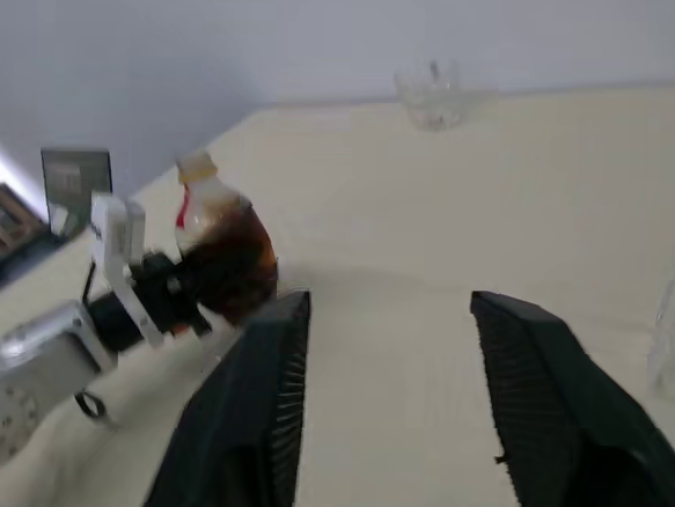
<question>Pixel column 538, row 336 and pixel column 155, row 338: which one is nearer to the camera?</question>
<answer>pixel column 538, row 336</answer>
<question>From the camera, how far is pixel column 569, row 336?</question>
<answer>approx. 7.4 centimeters</answer>
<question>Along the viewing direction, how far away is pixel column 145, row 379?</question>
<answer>approx. 41.1 centimeters</answer>
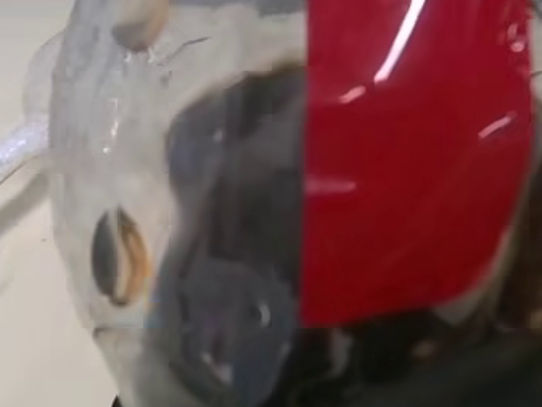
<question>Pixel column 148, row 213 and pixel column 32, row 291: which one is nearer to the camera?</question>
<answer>pixel column 148, row 213</answer>
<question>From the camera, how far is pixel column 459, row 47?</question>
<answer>approx. 9.0 centimeters</answer>
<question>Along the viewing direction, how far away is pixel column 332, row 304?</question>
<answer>approx. 9.3 centimeters</answer>
